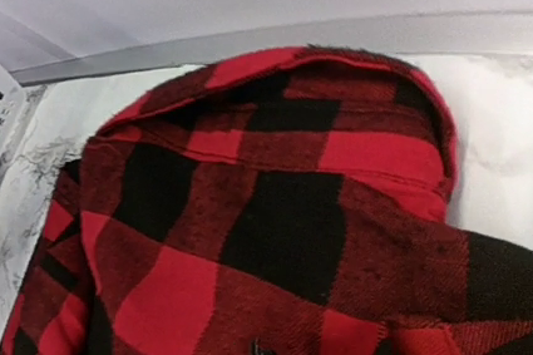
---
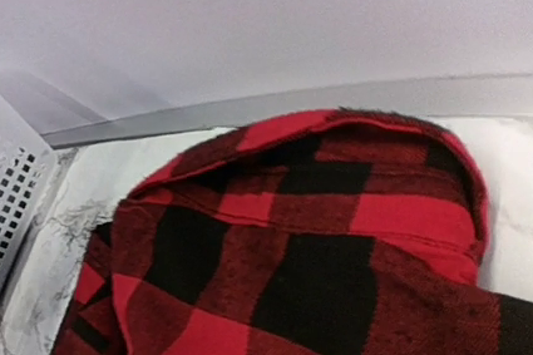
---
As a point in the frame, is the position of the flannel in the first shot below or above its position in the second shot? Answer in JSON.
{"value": "above"}
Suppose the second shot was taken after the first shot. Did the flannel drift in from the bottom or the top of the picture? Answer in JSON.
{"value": "the top"}
